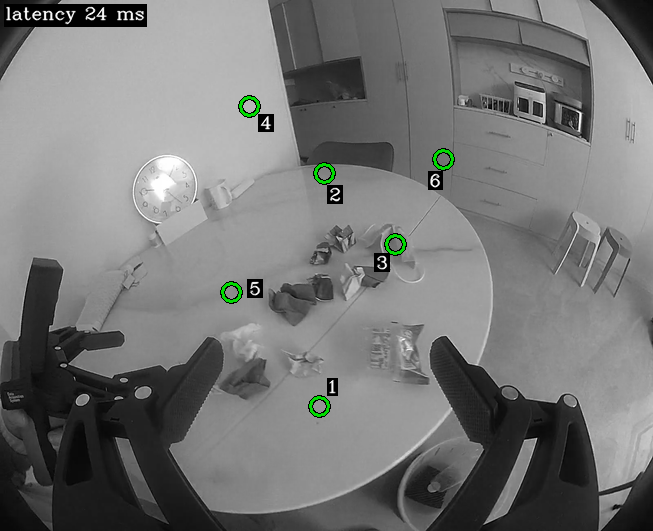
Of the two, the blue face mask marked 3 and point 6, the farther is point 6.
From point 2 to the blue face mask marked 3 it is 26 inches.
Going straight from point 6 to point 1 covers 86 inches.
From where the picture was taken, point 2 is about 40 inches away.
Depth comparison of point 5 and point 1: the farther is point 5.
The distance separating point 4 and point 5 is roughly 36 inches.
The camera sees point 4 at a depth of 37 inches.
